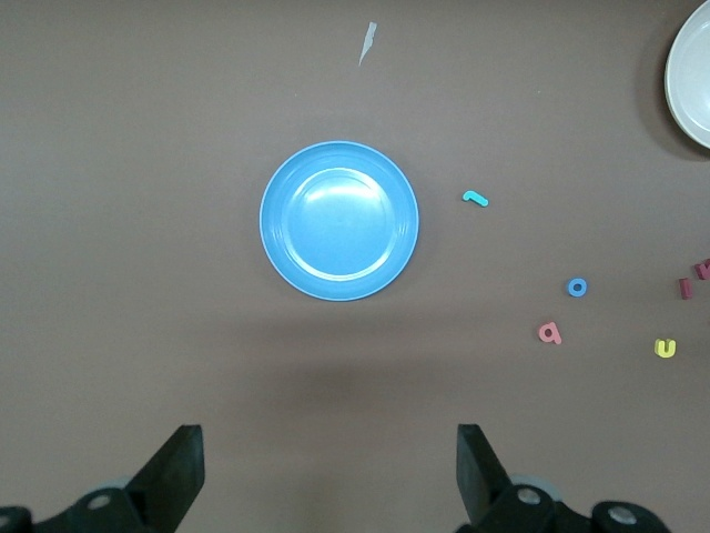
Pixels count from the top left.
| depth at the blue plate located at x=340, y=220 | 55.0 centimeters |
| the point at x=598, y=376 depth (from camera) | 58.3 centimeters |
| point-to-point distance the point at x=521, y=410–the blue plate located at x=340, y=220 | 35.8 centimeters |
